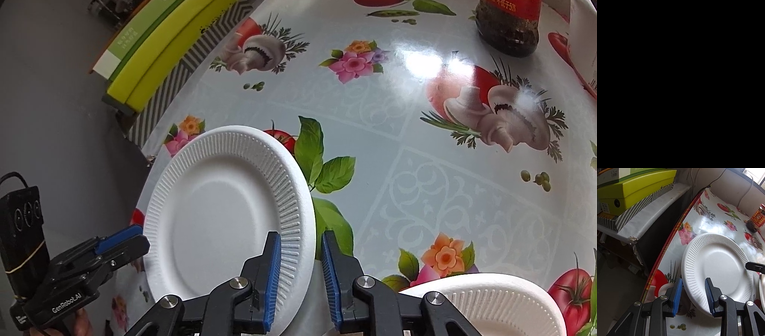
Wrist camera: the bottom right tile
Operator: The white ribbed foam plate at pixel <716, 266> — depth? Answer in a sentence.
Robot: I'd say 16.3cm.
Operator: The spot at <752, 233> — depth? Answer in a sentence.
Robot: I'd say 28.9cm.
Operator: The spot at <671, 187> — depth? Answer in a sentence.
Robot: I'd say 33.7cm.
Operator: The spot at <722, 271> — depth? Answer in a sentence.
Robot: I'd say 16.0cm.
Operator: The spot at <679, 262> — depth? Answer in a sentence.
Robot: I'd say 15.7cm.
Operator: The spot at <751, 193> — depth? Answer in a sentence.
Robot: I'd say 32.1cm.
